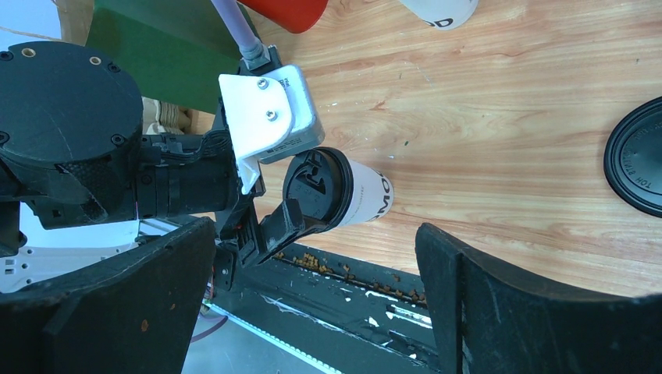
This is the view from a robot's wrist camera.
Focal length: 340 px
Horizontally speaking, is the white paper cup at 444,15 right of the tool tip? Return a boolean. True
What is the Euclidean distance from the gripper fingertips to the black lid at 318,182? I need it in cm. 18.6 centimetres.
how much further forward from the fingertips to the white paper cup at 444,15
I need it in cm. 28.5 centimetres.
